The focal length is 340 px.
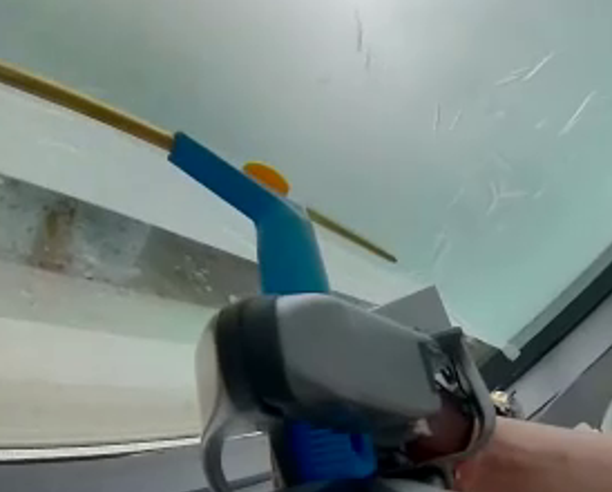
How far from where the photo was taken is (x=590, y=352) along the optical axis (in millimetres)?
1604

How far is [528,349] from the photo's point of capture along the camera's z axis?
1183 millimetres

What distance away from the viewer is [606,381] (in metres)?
1.487

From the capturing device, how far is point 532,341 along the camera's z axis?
1.170m

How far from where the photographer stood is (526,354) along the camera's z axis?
46.99 inches

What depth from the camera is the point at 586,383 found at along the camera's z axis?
5.127 feet

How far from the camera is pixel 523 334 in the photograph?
1183 mm
